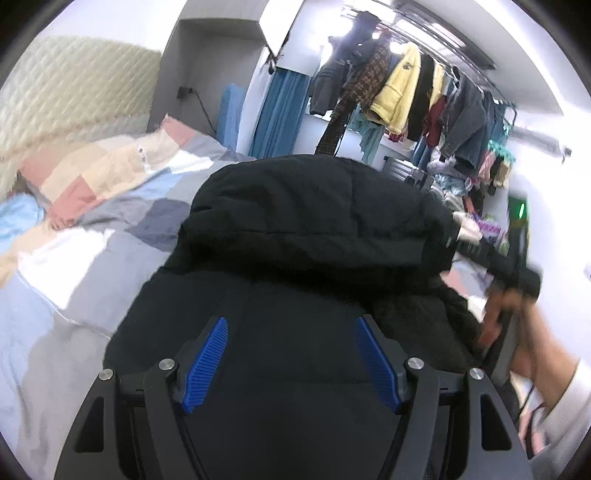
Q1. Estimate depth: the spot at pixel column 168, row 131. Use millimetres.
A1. 670 millimetres

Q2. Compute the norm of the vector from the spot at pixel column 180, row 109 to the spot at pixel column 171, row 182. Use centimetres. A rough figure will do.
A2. 105 centimetres

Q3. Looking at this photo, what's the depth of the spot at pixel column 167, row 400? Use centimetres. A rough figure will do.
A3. 5 centimetres

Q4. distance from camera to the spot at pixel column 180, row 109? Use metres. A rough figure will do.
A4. 1.13 metres

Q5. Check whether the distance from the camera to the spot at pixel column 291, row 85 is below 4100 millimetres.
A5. Yes

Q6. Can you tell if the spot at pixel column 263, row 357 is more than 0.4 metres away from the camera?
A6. No

